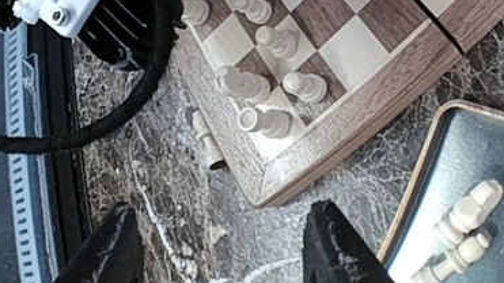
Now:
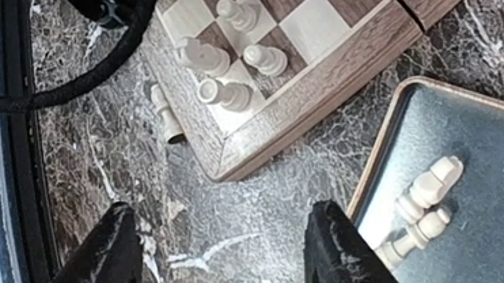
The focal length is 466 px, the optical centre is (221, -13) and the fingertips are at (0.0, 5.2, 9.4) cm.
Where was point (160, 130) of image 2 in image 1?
[202, 156]
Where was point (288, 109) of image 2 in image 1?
[328, 135]
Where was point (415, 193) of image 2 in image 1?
[454, 218]
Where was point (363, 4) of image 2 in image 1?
[401, 29]
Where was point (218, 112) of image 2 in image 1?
[258, 139]
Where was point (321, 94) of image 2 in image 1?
[360, 120]
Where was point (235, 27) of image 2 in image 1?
[275, 55]
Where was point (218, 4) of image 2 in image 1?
[257, 32]
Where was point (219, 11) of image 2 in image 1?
[258, 39]
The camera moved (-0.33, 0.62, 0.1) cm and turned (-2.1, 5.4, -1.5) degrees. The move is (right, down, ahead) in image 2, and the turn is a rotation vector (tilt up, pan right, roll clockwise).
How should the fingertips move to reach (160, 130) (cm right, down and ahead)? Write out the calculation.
Same point in image 1: (202, 156)
Lens distortion: small
Without the rotation = (202, 156) rotated by (2.1, -5.4, 1.5) degrees = (154, 137)
Parallax in y = 137 − 130 = 7 px, too small to triangulate
Depth ≈ 30.8 cm
Right of the camera ≈ -4.2 cm
Down from the camera ≈ 9.8 cm
Offset = (right, down, depth) − fingertips = (-4.2, 9.8, 30.8) − (0.0, 5.2, 9.4) = (-4.2, 4.6, 21.4) cm
If I closed now, would that point be between the fingertips? no
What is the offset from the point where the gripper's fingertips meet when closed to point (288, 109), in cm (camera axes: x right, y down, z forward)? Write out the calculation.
Same point in image 1: (328, 135)
Lens distortion: too large to triangulate
Depth ≈ 23.9 cm
Right of the camera ≈ 3.6 cm
Down from the camera ≈ 6.4 cm
Offset = (right, down, depth) − fingertips = (3.6, 6.4, 23.9) − (0.0, 5.2, 9.4) = (3.6, 1.2, 14.5) cm
If I closed now, would that point be between the fingertips? no
